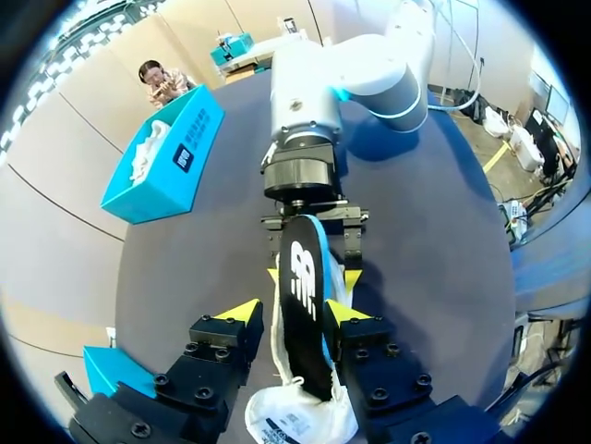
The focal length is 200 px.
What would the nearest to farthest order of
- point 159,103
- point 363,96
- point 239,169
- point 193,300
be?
point 363,96 < point 193,300 < point 239,169 < point 159,103

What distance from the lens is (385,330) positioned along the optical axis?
71 mm

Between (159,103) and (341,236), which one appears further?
(159,103)

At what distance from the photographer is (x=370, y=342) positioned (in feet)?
0.230

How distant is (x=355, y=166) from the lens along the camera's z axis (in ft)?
1.065

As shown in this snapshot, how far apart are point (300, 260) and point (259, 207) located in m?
0.220

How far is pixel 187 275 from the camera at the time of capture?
0.337 metres

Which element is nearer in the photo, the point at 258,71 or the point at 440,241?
the point at 440,241

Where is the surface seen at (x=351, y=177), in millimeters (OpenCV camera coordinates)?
(99, -85, 319)

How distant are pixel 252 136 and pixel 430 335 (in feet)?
1.759

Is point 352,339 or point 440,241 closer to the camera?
point 352,339

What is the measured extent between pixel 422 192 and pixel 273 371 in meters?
0.368

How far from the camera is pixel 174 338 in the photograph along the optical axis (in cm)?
29.2

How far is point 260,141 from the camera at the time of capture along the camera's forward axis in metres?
0.420

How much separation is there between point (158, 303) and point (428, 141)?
67.4cm

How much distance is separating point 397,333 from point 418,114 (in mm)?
317

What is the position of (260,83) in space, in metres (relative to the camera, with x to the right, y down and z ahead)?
(-0.122, -0.527, 0.573)

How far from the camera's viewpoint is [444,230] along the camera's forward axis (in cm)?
23.9

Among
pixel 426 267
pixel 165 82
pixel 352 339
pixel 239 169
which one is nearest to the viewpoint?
pixel 352 339

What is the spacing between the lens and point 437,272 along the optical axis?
22.2 cm

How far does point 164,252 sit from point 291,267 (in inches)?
14.64

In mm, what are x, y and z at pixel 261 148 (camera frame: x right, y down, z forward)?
(-72, -175, 410)

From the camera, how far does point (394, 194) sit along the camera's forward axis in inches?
11.22
